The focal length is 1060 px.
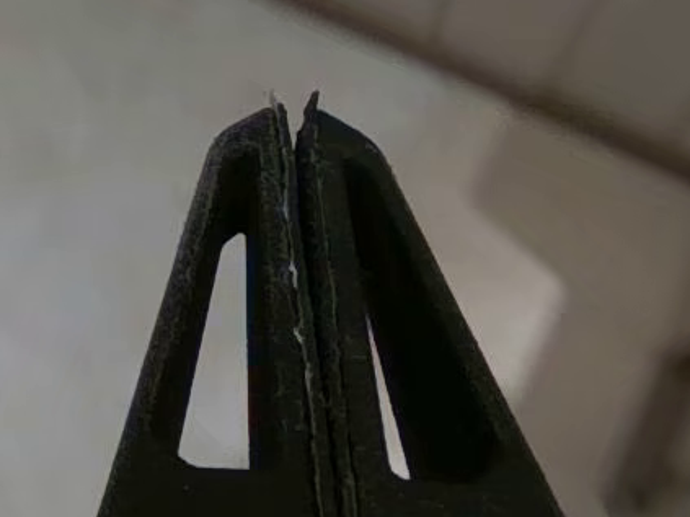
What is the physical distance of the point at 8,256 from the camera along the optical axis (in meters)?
0.903

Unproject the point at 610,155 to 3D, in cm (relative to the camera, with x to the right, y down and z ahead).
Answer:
(23.9, -9.6, 100.5)

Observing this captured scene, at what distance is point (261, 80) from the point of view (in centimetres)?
98.5

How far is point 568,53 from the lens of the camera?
901 mm

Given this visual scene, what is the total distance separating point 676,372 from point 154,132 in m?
0.528

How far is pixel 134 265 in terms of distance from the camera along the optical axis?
0.905 meters

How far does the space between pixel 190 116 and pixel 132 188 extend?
0.088 m

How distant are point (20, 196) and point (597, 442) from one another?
0.567 meters

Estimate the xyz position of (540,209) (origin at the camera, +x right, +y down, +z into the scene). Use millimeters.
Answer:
(169, -44, 971)

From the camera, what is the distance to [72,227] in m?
0.910

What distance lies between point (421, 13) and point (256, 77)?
0.165 m

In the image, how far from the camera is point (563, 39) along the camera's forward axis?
0.888 metres

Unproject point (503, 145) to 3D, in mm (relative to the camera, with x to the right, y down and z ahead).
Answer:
(140, -103, 984)

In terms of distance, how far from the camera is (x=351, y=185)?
11.1 centimetres

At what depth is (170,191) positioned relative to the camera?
3.069 feet

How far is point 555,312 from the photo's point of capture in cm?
95.9

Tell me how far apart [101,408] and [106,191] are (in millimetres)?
190

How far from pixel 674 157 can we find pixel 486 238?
186 millimetres
